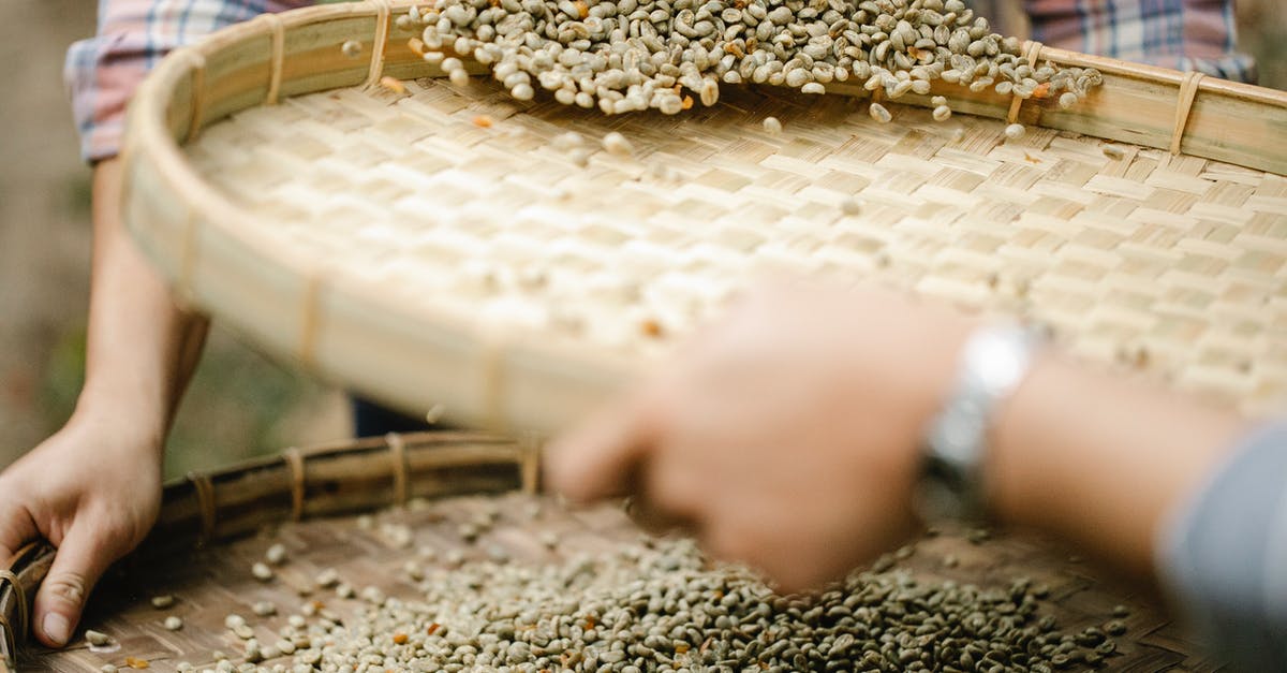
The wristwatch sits nineteen inches from the camera.
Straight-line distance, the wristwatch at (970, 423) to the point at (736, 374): three inches.
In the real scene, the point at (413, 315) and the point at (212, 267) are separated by three inches, point to point.
